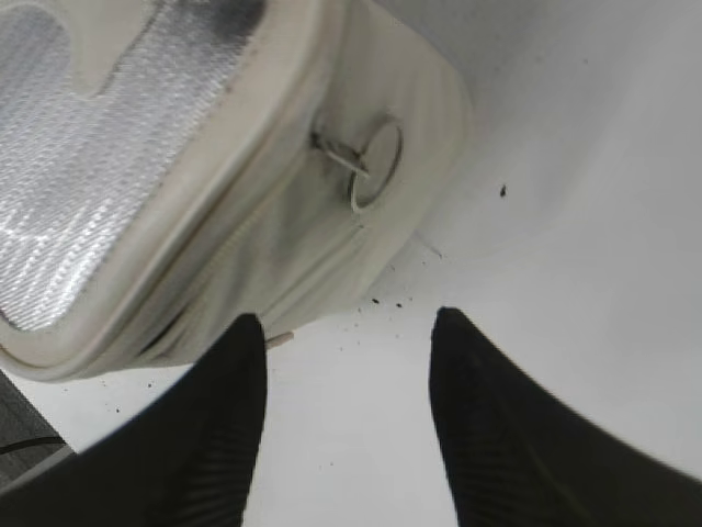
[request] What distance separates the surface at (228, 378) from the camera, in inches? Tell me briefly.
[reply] It's 3.6 inches away.
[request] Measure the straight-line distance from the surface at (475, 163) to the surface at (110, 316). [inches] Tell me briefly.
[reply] About 6.4 inches, straight-line.
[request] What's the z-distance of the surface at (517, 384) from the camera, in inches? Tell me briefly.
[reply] I'd say 3.4 inches.
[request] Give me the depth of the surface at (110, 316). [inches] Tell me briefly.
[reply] Approximately 4.6 inches.
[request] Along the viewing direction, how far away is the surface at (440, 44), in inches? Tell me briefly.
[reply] Roughly 9.4 inches.
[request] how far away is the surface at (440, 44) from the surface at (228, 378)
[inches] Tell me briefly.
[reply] Close to 7.7 inches.
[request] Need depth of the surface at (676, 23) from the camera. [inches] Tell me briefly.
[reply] I'd say 8.3 inches.
